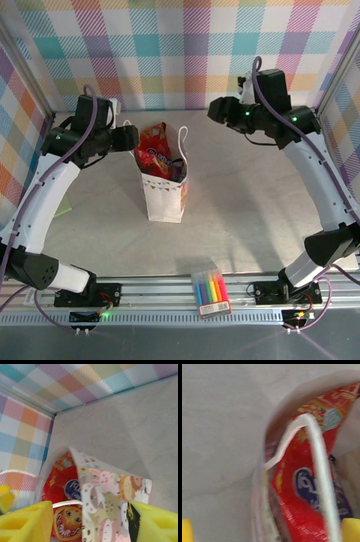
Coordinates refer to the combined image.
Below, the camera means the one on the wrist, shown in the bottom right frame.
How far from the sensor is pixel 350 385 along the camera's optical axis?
19.0cm

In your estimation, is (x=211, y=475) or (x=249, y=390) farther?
(x=249, y=390)

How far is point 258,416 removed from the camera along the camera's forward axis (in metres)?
0.44

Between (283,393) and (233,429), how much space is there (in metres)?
0.13

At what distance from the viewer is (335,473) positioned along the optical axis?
0.35 m

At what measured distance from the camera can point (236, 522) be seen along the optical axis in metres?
0.39

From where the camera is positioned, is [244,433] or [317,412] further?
[244,433]

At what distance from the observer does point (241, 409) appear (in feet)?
1.43

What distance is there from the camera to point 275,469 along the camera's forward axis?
0.17 meters

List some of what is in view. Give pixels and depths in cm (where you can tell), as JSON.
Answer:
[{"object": "white cord handle", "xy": [318, 458]}, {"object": "red packet", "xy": [308, 476], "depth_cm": 22.5}]

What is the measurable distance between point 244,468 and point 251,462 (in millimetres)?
15

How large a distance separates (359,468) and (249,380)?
0.887ft

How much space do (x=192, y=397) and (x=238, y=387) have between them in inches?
3.44

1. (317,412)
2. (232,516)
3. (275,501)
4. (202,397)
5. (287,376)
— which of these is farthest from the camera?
(287,376)

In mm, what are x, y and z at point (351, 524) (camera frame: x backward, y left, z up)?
(-86, -28, -25)

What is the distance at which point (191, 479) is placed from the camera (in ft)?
1.26

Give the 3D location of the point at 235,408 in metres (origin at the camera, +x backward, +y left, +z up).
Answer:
(-0.434, 0.065, 0.082)

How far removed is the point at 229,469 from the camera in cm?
40.3
